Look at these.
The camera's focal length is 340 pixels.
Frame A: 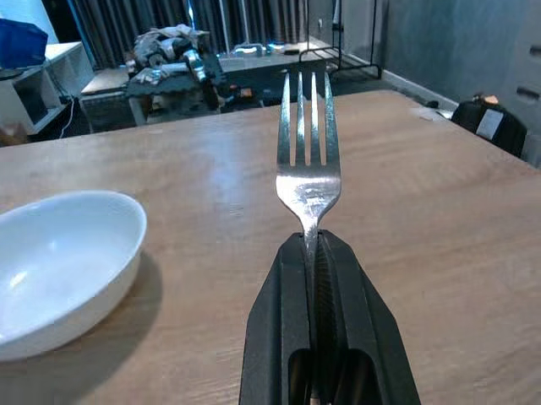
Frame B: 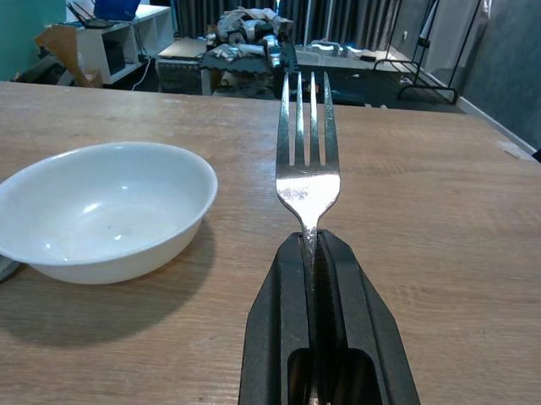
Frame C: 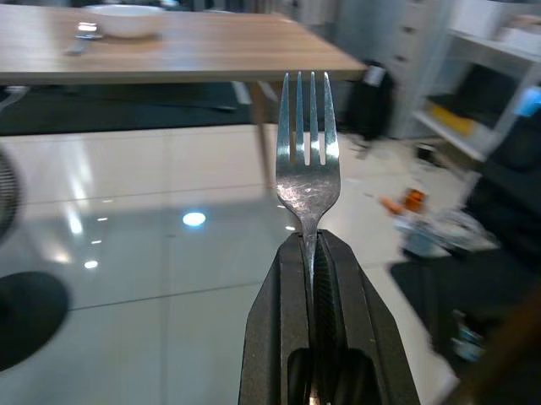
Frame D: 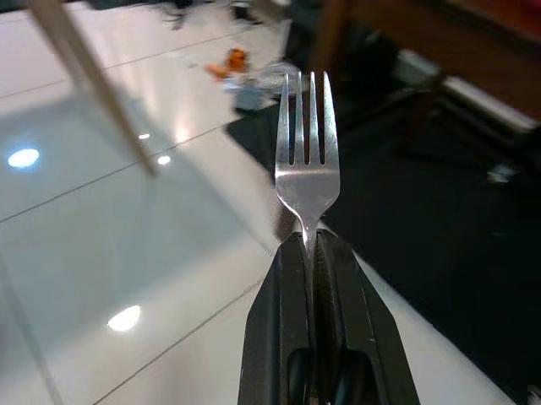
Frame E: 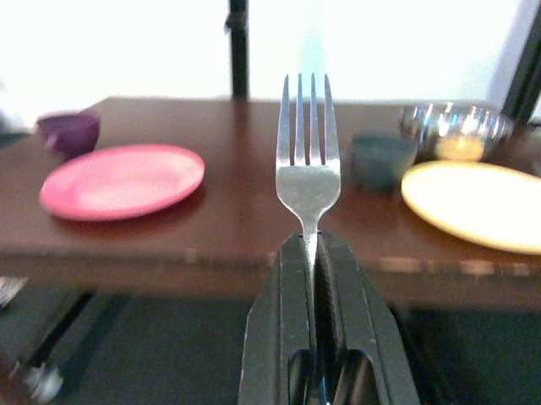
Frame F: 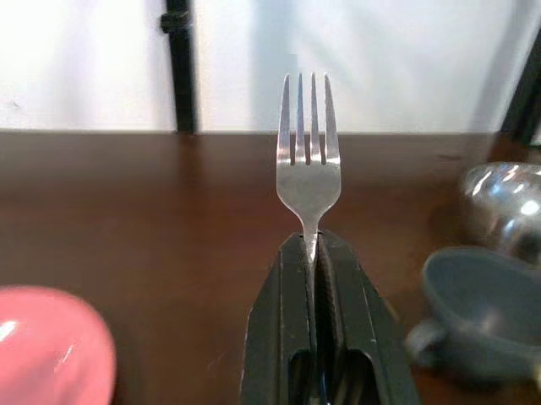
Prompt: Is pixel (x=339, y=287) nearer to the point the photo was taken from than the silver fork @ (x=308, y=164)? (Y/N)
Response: Y

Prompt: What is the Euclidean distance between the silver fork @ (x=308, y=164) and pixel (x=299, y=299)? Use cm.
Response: Best guess: 5.9cm.

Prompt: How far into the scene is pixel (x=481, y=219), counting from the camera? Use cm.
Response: Depth: 39.3cm.

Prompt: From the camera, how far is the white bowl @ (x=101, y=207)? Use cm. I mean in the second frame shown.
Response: 27.3cm or so.

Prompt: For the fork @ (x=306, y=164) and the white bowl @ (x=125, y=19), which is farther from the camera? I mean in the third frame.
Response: The white bowl.

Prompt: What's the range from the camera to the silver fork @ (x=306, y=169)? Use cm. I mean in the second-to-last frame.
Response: I'd say 12.0cm.

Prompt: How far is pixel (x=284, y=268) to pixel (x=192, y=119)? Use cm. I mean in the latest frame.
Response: It's about 66.9cm.

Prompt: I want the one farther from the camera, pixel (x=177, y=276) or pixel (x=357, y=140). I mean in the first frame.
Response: Probably pixel (x=357, y=140).

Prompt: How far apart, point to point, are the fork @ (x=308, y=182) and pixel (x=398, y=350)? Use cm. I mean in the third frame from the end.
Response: ~6.3cm

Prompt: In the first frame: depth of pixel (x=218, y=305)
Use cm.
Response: Roughly 23.0cm from the viewpoint.

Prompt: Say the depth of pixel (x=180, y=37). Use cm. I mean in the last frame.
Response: Around 64.0cm.

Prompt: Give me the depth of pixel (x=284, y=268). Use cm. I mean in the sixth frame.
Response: About 8.2cm.

